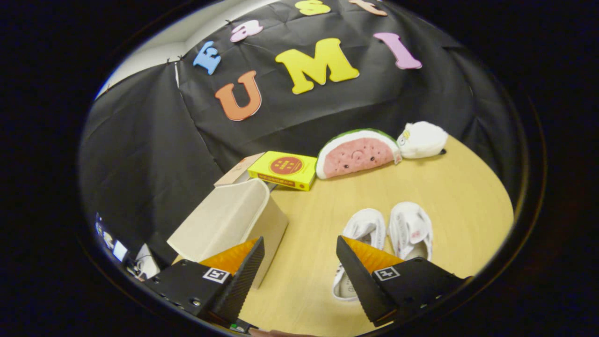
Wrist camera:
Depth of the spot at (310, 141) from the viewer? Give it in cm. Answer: 80.7 centimeters
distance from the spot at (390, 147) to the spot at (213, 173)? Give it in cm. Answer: 116.2 centimeters
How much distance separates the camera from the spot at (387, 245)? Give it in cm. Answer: 22.6 centimeters
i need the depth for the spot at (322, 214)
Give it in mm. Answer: 386 millimeters
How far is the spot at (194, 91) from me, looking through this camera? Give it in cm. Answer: 75.9 centimeters
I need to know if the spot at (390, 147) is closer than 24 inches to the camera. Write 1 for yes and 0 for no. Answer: 1
